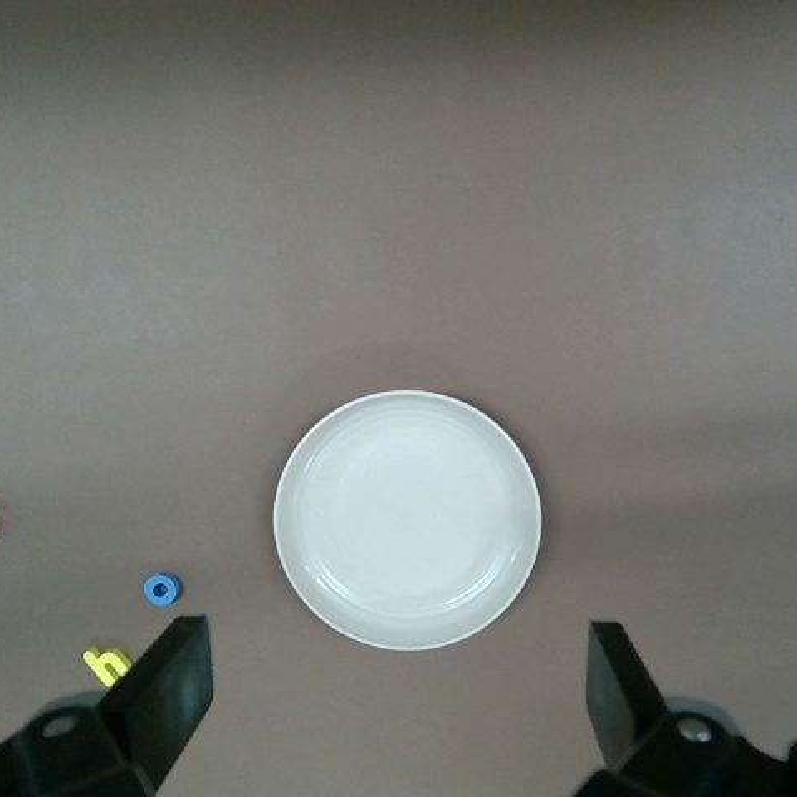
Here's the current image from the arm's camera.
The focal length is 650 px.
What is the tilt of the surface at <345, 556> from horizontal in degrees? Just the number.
2
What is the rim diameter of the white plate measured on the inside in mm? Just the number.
189
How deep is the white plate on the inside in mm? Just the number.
16
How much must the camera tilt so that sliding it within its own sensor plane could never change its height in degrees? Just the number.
7
